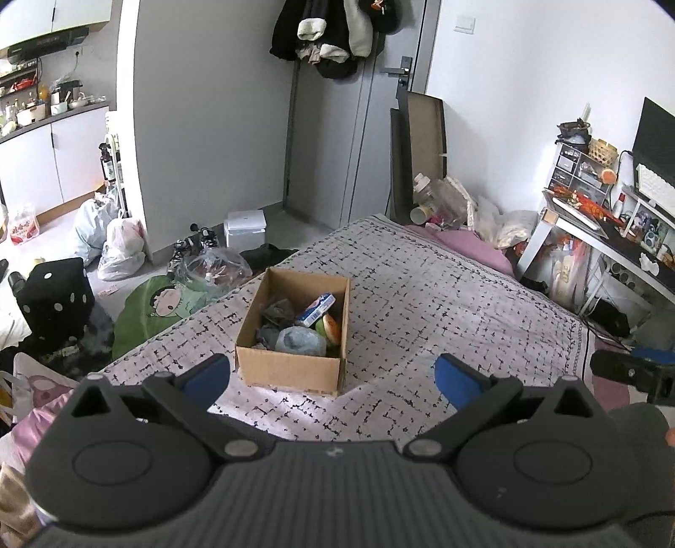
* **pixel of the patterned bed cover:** x=421, y=294
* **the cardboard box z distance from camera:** 416 millimeters
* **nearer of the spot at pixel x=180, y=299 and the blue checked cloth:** not in view
